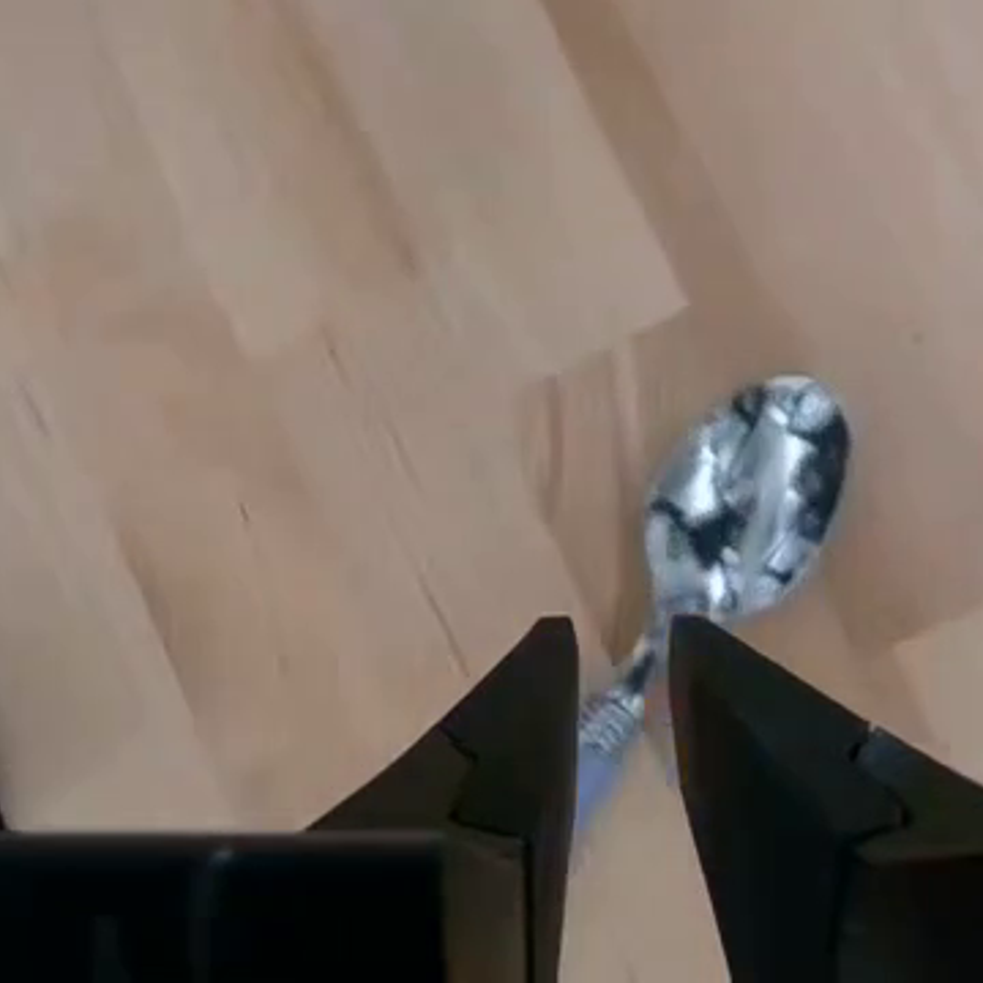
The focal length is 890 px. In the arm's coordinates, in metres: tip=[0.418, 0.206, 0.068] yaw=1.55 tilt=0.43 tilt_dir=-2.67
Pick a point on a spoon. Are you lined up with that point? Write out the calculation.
Spoon: pixel (749, 490)
Going straight down, the gripper lands at: (675, 601)
Gap right in the image ≈ 0.014 m
Gap up in the image ≈ 0.021 m
Image right, in the arm's axes = (cos(yaw), sin(yaw)) = (cos(1.55), sin(1.55)) = (0.021, 1.000)
Image up, in the arm's axes = (-sin(yaw), cos(yaw)) = (-1.000, 0.021)
Move = gap right * image right + gap up * image up = 0.014 * (0.021, 1.000) + 0.021 * (-1.000, 0.021) = (-0.021, 0.014) m
Goal = tip + move = (0.418, 0.206) + (-0.021, 0.014) = (0.397, 0.220) m
Distance to move = sqrt((-0.021)^2 + 0.014^2) = 0.025 m
Lined up (within 0.02 m)? 0.025 >= 0.02, so no
